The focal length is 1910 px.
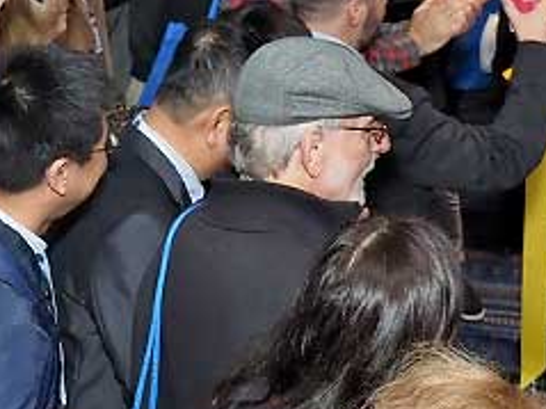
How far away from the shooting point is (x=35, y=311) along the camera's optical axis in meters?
2.88

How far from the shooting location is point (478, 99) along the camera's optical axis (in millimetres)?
6822

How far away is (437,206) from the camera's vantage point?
17.2 feet

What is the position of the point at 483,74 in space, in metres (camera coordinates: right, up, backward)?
(0.71, 0.45, -6.61)

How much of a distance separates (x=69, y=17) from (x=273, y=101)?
195cm

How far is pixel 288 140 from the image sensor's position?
125 inches

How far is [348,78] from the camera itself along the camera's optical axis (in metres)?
3.18

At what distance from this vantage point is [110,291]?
3.22m

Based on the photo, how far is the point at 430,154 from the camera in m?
4.15

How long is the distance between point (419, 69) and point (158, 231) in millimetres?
2992

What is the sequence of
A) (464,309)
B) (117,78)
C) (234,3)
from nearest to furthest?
1. (464,309)
2. (234,3)
3. (117,78)

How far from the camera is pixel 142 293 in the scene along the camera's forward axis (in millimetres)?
3133

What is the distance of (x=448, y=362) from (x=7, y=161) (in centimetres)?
105

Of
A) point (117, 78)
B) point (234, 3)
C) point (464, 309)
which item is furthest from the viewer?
point (117, 78)

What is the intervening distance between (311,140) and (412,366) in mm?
965

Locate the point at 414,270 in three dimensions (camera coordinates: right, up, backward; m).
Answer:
(0.18, -0.08, -2.43)

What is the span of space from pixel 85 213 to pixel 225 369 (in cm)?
74

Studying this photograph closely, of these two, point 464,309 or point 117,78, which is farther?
point 117,78

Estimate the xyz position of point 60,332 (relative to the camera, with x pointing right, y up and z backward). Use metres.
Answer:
(-0.36, -0.22, -3.22)

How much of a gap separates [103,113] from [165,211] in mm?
336

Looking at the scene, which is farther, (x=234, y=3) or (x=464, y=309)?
(x=234, y=3)

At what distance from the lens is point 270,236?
113 inches
